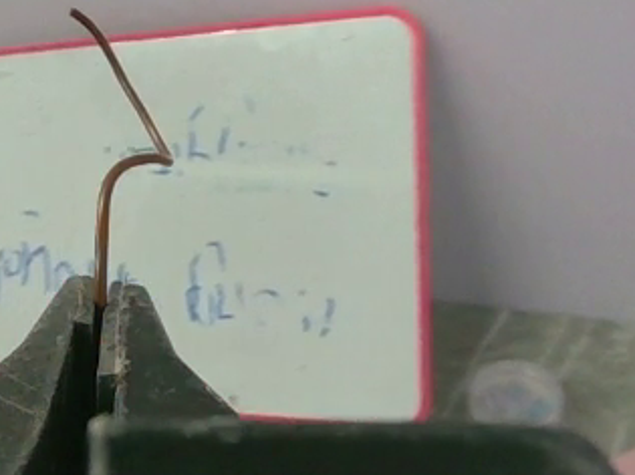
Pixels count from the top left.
Between the point at (275, 381) and the point at (158, 343), which is further from where the shot was taken?

point at (275, 381)

Between the point at (398, 7) and the point at (589, 37), how far is it in centimetres?

12.4

Is the point at (398, 7) at less than 100 centimeters from the camera? Return a boolean.

true

In three-dimensional space, how far apart are the point at (269, 71) and the point at (73, 11) in centimetres?

15.5

Has the point at (73, 11) got more than 100 centimeters of space between it and the camera? Return a boolean.

false

Looking at this photo, what's the depth of the point at (587, 9) in centimetres?

59.5

